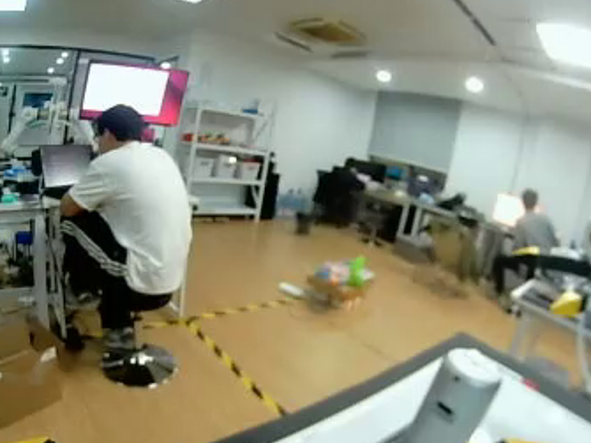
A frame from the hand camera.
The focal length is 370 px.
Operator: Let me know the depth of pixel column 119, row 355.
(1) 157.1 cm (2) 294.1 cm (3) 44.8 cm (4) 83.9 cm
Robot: (1)
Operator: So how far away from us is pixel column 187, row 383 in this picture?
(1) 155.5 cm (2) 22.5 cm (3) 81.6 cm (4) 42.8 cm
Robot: (1)
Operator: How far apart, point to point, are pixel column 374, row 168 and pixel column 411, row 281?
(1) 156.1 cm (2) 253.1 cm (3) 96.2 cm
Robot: (2)
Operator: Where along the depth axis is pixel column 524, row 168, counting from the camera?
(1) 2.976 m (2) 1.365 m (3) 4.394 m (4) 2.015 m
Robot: (3)
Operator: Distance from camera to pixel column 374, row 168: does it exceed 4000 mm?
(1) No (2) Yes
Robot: (2)
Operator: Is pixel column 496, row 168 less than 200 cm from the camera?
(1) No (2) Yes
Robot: (1)
